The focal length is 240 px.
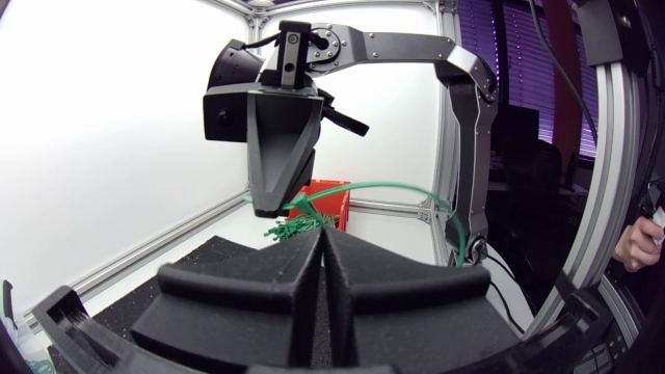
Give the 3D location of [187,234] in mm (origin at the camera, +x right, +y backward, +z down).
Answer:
(-407, -608, 195)

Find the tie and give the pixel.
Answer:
[403, 187]

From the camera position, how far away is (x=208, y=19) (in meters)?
0.611

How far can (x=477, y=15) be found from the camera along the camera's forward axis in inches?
70.60

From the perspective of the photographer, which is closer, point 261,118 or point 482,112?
point 261,118

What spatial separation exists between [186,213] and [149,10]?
2.055 feet

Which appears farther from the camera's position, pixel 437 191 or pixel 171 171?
pixel 437 191

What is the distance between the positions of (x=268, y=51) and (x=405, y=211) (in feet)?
2.628

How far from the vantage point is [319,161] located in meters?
0.879

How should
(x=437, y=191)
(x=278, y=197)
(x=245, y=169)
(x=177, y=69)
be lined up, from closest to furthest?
(x=278, y=197)
(x=177, y=69)
(x=437, y=191)
(x=245, y=169)

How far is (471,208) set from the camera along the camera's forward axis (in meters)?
0.349

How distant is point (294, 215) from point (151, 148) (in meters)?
0.445

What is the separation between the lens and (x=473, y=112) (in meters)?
0.319

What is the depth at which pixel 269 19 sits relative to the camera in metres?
0.801

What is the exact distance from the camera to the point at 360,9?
2.260ft

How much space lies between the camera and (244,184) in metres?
0.947

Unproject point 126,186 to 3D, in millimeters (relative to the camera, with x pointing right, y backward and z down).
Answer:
(-497, -443, 43)

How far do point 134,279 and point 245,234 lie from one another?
1.184 ft
